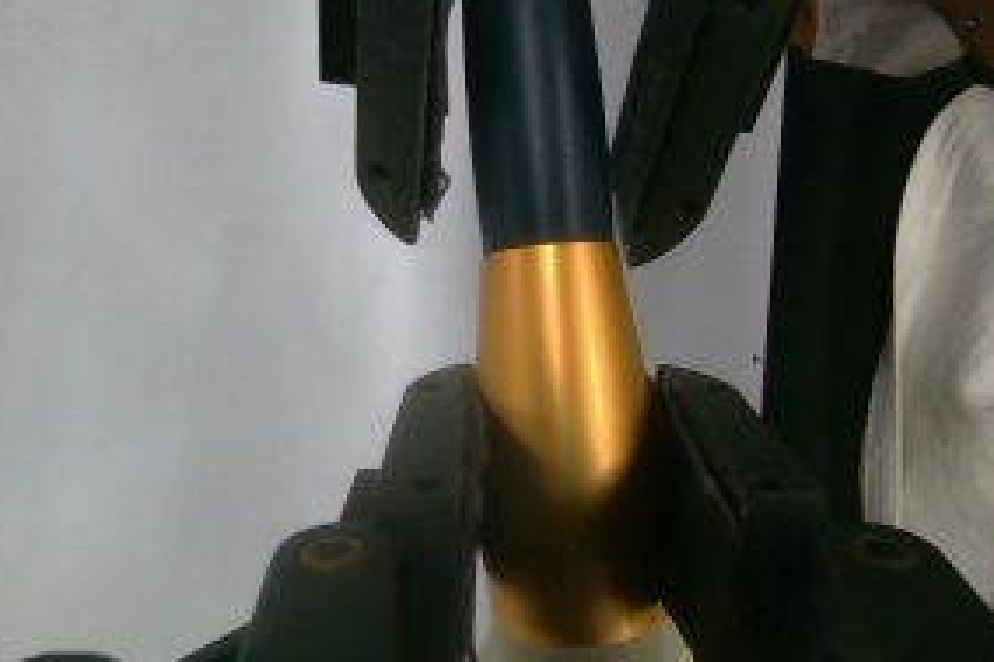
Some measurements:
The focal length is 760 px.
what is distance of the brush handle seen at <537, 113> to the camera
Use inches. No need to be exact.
3

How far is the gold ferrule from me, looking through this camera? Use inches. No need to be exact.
3

